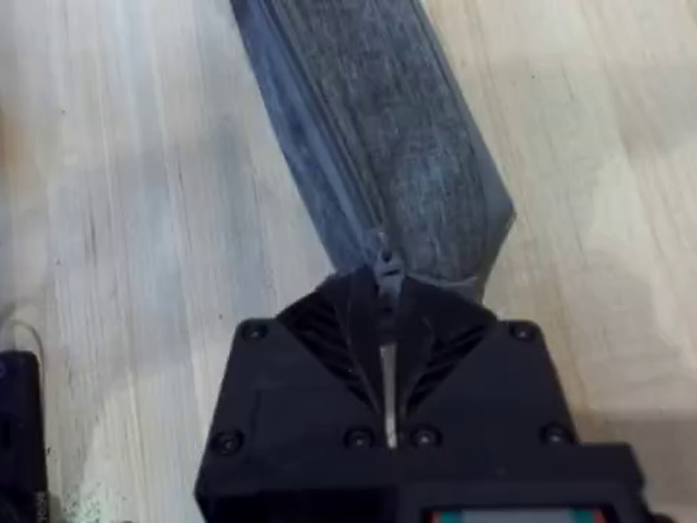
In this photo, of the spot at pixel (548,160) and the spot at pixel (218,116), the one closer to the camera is the spot at pixel (548,160).
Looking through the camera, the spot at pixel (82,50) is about 34 cm away.
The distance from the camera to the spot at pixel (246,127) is 30 cm.
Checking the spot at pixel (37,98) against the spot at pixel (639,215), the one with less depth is the spot at pixel (639,215).
